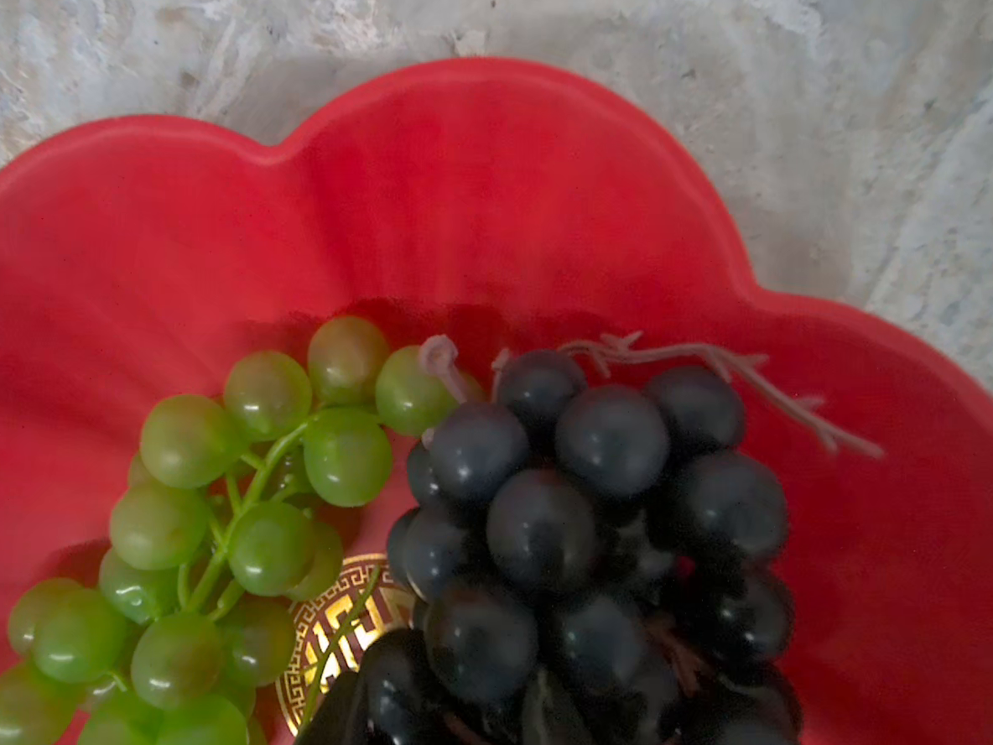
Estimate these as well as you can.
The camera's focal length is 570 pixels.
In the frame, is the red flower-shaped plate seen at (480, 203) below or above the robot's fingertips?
above

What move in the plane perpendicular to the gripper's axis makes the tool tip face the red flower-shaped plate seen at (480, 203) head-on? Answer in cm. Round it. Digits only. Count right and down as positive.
(+1, -6)

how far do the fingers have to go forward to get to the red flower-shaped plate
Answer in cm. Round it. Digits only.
5

